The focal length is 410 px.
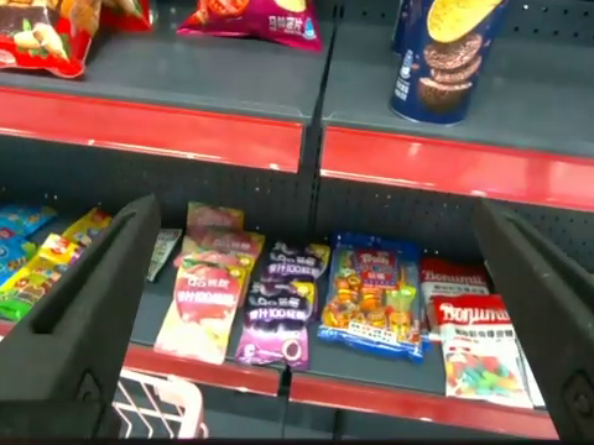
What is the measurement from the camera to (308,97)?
36.0 cm

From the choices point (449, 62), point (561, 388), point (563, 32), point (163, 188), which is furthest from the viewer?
point (163, 188)

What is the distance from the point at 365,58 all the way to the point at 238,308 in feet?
1.37

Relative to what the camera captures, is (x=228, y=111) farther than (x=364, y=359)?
No

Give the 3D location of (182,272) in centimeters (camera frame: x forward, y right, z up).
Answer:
(66.7, -18.8, -8.3)

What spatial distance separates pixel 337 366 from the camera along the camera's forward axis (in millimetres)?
599

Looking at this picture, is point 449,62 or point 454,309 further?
point 454,309

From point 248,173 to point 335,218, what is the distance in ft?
0.60

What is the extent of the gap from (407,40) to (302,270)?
1.495 feet

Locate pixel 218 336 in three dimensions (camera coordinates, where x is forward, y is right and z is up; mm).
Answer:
(610, -118, -174)

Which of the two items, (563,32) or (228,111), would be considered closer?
(228,111)

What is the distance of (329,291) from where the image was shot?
66.3 cm

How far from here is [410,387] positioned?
0.58 metres

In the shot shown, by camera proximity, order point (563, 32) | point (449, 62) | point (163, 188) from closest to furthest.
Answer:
1. point (449, 62)
2. point (563, 32)
3. point (163, 188)

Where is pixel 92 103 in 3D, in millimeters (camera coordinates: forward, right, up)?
(343, -174, 102)

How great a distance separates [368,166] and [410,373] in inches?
15.75

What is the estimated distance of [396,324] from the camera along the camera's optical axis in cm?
62.8

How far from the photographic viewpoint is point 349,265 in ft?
2.30

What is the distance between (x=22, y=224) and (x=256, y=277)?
47.3cm

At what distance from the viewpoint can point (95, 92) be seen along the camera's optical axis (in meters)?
0.34

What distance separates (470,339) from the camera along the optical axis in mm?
620

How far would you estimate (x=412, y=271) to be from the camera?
71.1 cm

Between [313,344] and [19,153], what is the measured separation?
665 millimetres
